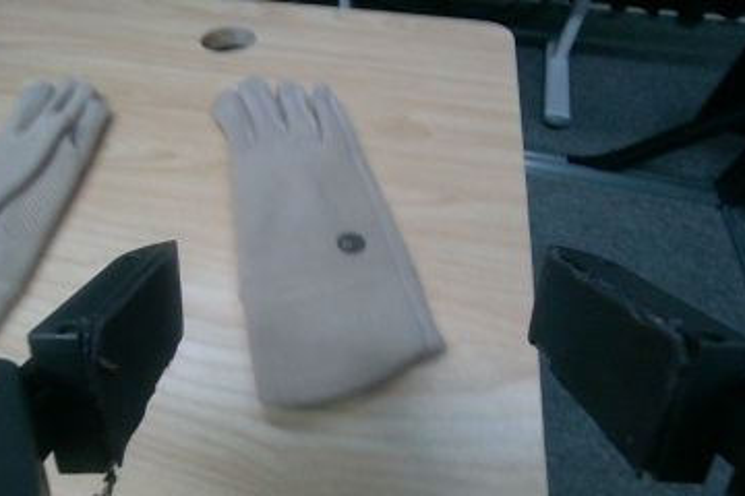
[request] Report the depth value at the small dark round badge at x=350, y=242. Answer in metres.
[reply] 0.233 metres
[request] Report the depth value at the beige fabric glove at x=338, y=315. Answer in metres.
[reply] 0.207 metres
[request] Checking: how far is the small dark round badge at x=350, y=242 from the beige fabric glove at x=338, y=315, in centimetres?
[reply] 4.3 centimetres
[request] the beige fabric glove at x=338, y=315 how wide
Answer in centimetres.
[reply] 8.9 centimetres
